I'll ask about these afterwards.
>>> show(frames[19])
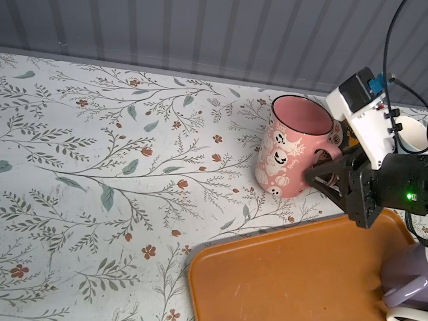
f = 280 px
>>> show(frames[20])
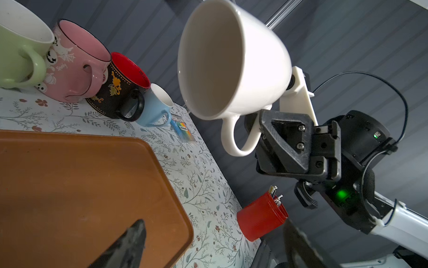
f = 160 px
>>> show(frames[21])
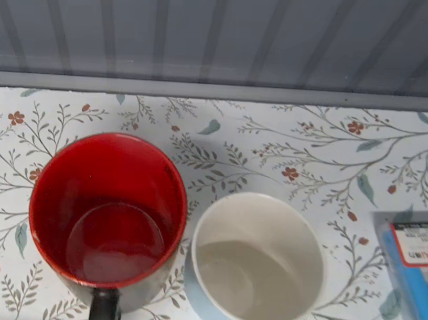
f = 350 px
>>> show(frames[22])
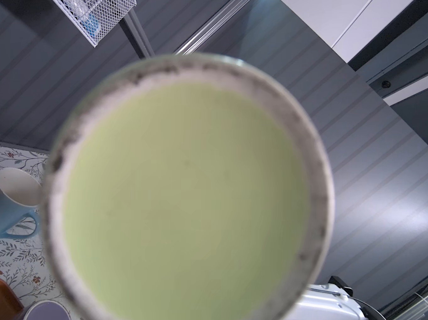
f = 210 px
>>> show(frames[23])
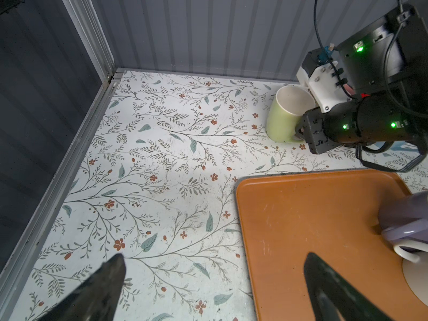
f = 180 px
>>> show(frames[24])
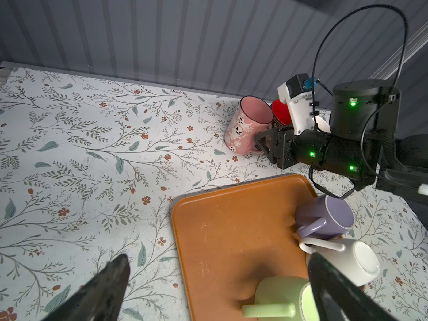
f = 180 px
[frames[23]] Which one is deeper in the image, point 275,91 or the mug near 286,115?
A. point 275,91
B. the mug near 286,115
A

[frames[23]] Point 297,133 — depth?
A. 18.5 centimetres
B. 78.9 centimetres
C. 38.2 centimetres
C

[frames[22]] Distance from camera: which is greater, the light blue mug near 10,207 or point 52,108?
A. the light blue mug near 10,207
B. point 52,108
B

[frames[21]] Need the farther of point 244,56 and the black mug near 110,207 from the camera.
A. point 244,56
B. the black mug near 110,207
A

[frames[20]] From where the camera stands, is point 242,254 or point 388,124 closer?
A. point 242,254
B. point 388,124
A

